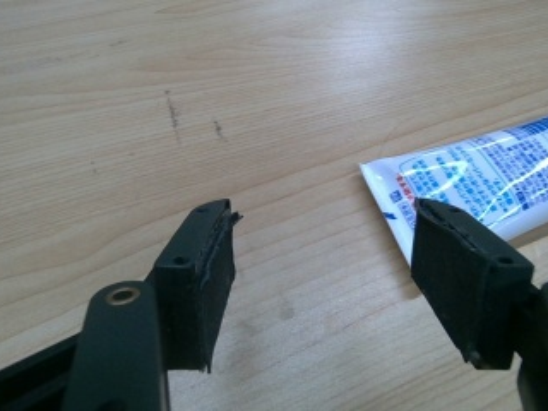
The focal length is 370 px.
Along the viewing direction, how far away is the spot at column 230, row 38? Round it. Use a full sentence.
The spot at column 230, row 38 lies at roughly 9 inches from the camera.

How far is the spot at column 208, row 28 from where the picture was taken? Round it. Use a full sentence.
From the look of it, the spot at column 208, row 28 is 10 inches from the camera.

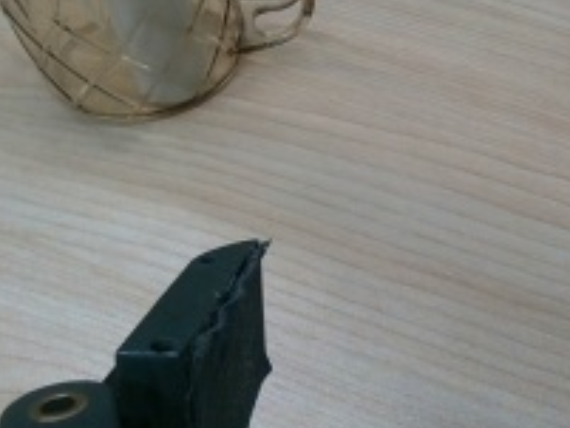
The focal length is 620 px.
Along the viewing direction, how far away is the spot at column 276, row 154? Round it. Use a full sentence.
The spot at column 276, row 154 lies at roughly 8 inches from the camera.

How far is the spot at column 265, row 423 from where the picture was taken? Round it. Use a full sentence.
From the look of it, the spot at column 265, row 423 is 6 inches from the camera.

